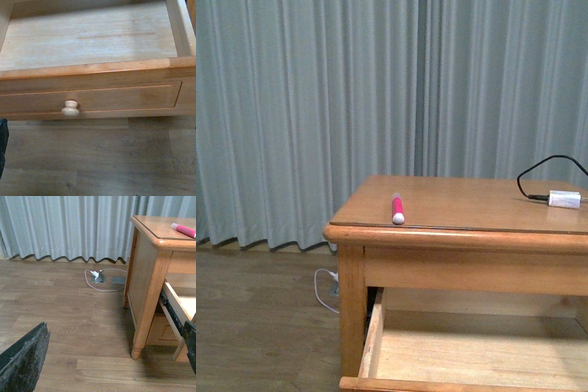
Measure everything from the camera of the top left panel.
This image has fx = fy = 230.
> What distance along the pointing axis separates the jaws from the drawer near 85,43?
The drawer near 85,43: 32.6 cm.
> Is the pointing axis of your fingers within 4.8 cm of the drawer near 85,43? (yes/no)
No
